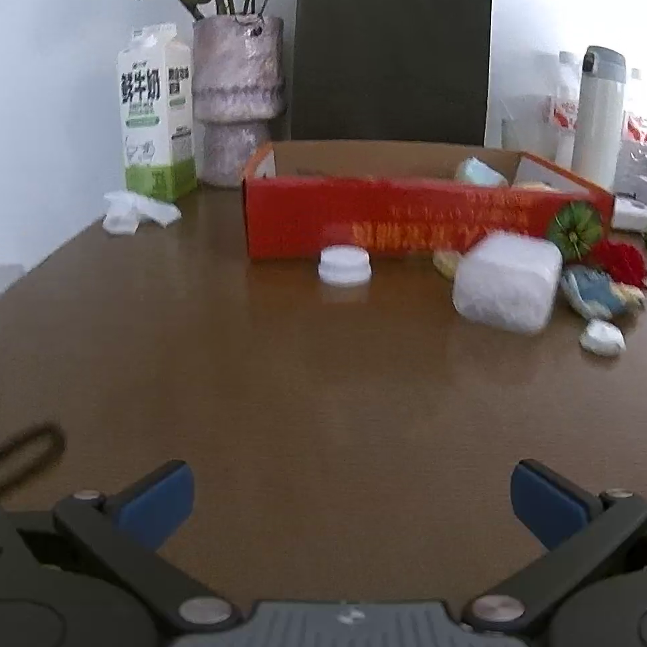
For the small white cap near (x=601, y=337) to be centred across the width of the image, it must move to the left.
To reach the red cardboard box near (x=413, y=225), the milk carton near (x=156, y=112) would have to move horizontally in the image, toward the right.
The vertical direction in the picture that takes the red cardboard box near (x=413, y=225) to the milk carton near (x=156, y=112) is up.
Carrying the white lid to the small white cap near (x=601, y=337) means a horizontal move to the right in the frame.
